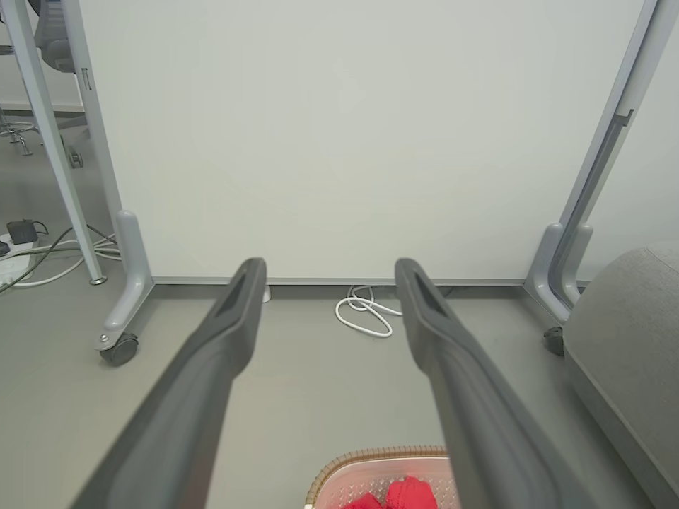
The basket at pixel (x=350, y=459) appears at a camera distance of 40 cm.
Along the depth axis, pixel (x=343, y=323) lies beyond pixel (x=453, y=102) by 18 cm.
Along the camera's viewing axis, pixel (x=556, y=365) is 74 cm out.
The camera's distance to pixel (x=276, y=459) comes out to 54 cm.
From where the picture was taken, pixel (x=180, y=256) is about 77 cm away.
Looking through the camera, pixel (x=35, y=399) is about 59 cm away.
